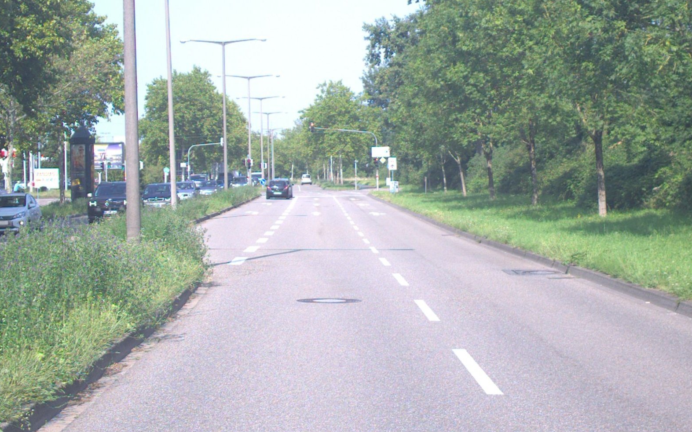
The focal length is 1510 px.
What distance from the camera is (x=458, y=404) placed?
10.6 metres

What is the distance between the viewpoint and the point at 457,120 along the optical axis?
62.8 metres

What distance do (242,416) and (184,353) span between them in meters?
3.88

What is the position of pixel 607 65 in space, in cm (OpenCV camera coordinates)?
(546, -314, 3153)

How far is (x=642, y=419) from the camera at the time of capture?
33.0 feet

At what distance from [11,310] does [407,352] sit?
367 centimetres

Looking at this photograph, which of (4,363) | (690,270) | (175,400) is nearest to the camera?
(4,363)

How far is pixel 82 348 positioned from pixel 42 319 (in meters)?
0.40

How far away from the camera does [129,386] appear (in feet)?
37.4

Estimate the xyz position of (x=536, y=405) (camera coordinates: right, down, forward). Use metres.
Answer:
(1.34, 1.32, 10.61)

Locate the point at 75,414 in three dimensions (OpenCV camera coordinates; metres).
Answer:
(-1.79, 1.31, 9.96)

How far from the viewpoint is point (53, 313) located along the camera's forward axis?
11.3m

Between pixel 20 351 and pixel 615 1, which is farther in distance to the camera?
pixel 615 1

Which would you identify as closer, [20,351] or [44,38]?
[20,351]

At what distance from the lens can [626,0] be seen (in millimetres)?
30527

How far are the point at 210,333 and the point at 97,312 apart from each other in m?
4.11

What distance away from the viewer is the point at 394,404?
1060 cm

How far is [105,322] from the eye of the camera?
12756mm

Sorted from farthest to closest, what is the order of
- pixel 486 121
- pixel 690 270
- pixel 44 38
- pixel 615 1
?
pixel 486 121
pixel 44 38
pixel 615 1
pixel 690 270

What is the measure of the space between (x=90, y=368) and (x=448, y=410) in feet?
8.39

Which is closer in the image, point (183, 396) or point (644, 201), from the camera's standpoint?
point (183, 396)

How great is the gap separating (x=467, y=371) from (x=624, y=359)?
1.91 meters

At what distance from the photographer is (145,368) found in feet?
40.6
